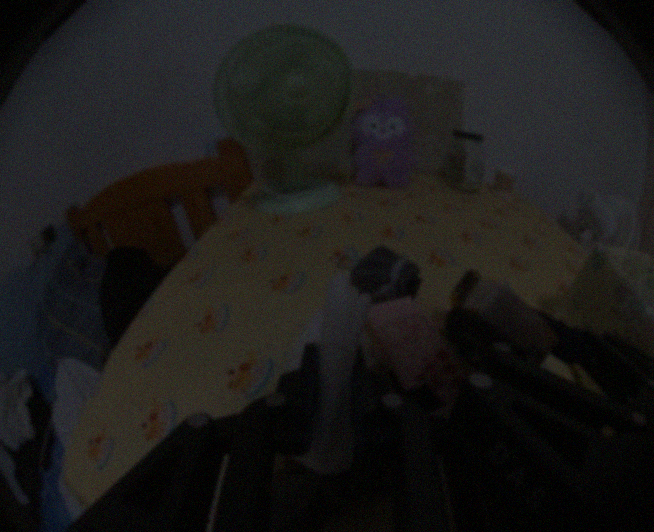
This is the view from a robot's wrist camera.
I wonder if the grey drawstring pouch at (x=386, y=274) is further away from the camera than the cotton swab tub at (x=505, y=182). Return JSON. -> {"answer": false}
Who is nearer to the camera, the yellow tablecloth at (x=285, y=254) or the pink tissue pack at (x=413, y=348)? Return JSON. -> {"answer": "pink tissue pack"}
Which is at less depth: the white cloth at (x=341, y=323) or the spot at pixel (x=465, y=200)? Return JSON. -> {"answer": "white cloth at (x=341, y=323)"}
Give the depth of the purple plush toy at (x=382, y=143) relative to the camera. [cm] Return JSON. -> {"answer_cm": 45.0}
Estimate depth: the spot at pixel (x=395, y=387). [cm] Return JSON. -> {"answer_cm": 14.1}
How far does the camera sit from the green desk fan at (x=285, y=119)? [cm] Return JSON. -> {"answer_cm": 28.7}
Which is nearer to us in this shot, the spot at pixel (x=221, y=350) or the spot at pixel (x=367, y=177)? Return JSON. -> {"answer": "spot at pixel (x=221, y=350)"}
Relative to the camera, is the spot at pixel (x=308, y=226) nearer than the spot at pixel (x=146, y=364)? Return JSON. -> {"answer": false}
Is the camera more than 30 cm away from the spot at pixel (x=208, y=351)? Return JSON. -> {"answer": false}
